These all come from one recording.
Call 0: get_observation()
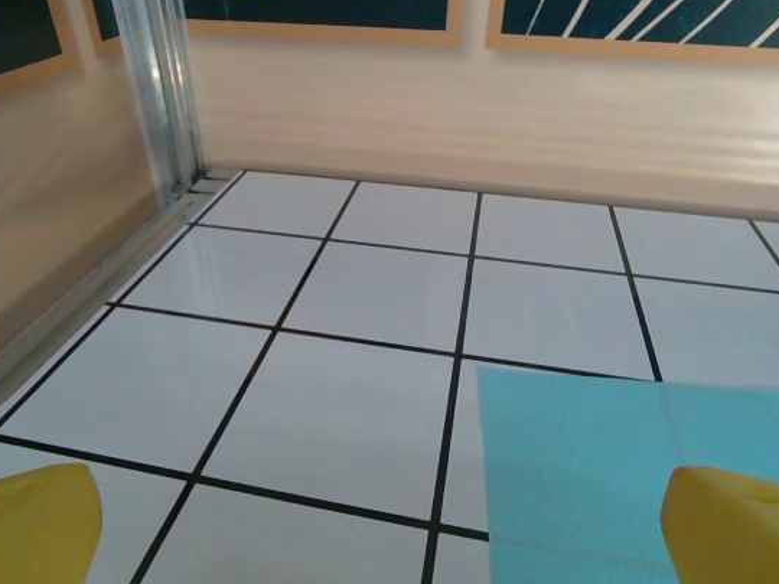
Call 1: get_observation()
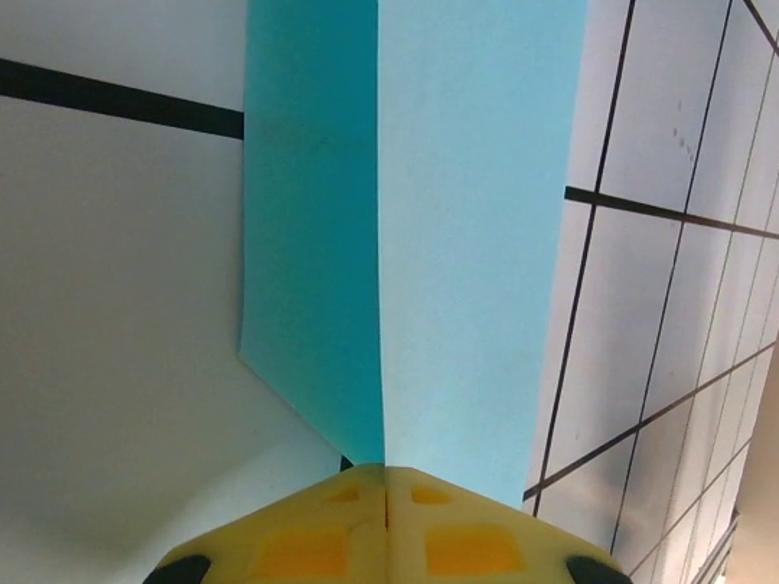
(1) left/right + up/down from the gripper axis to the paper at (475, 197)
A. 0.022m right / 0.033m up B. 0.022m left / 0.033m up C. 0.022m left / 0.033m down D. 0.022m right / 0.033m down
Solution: A
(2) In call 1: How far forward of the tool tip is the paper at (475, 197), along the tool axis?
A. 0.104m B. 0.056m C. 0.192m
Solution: B
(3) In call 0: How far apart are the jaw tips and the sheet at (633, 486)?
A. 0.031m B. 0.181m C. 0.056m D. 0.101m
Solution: B
